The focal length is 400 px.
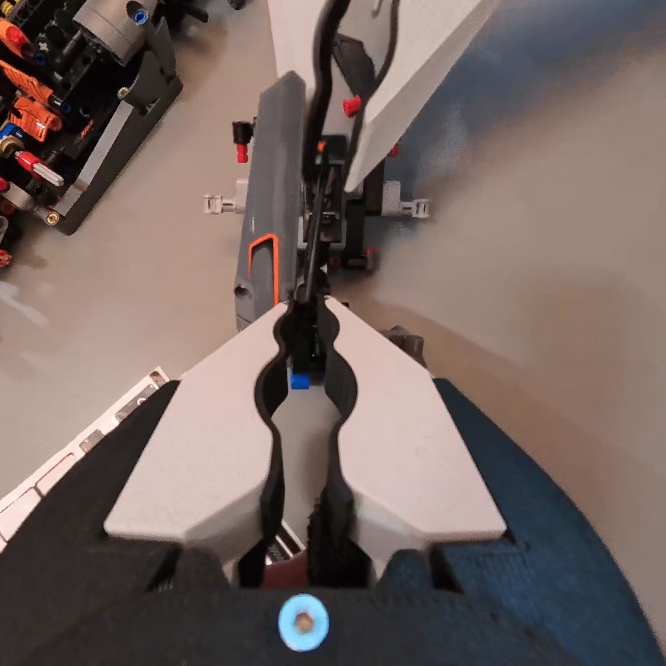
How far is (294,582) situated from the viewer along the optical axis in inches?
6.77

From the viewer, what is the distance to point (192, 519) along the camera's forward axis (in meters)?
0.062

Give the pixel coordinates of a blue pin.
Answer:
(299, 380)

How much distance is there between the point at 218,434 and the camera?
0.078 m

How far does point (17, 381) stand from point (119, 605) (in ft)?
0.631

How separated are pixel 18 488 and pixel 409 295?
20.9 centimetres

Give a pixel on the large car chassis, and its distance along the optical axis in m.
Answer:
(9,72), 0.182 m

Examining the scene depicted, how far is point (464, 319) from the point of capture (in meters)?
0.194

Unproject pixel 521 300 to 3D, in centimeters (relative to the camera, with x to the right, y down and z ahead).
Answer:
(8.8, -1.5, 19.5)

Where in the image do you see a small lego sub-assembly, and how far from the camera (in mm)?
(273, 196), 135 mm

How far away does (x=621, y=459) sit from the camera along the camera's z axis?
18.3 centimetres

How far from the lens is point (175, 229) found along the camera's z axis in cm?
20.3

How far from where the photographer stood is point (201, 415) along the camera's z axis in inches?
3.26

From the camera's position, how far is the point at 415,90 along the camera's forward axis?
0.115 meters

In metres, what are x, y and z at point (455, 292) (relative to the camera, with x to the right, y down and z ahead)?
(0.057, -0.019, 0.196)
